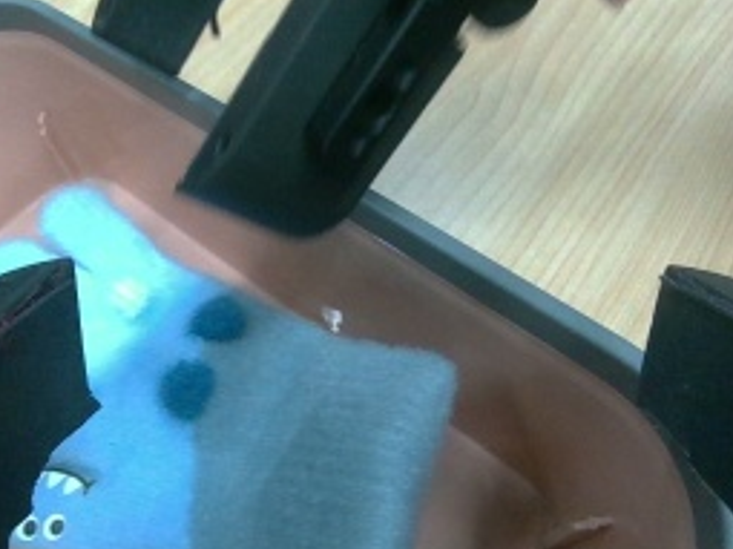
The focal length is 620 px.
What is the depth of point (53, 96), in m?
0.229
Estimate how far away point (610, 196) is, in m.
0.238
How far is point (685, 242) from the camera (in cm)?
22.4
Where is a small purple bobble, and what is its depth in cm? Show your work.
Position in the image: (188, 380)
Opposite edges: (168, 409), (208, 368)
Size in pixels = sqrt((208 - 168)^2 + (409 - 368)^2) = 57 px
Physical size: about 1.3 cm
Depth = focal length * physical size / size in pixels = 620 * 1.3 / 57 = 14.1 cm
